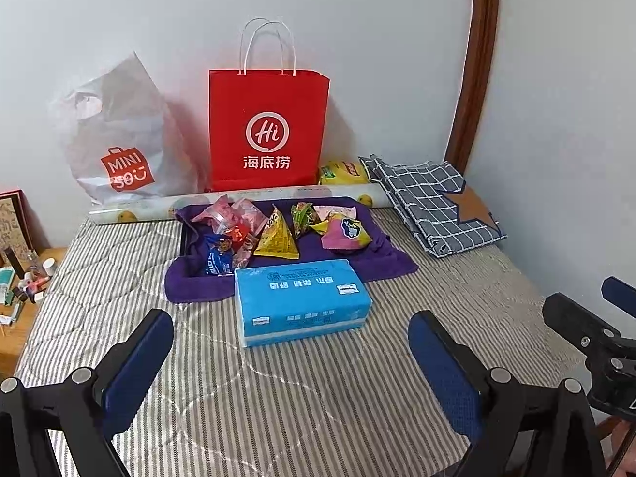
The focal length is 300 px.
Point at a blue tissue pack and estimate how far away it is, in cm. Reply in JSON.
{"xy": [289, 302], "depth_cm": 32.9}
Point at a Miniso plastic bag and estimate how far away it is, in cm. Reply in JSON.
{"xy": [120, 134], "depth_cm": 44.4}
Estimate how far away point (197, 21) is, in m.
0.48
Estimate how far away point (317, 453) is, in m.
0.23
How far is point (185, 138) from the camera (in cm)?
63.3
